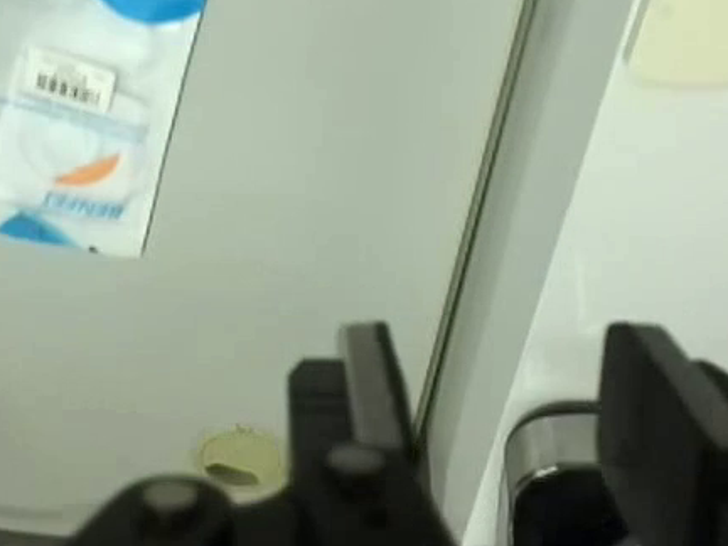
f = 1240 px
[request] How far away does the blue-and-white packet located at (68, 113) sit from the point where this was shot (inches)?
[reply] 29.5 inches
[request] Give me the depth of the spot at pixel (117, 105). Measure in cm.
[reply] 74.3 centimeters
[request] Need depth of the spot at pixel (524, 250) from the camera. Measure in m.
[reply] 0.676 meters
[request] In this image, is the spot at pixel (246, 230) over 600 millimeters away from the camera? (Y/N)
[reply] Y
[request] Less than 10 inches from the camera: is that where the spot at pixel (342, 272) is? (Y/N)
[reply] N
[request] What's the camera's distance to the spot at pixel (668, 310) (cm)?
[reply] 63.8 centimeters
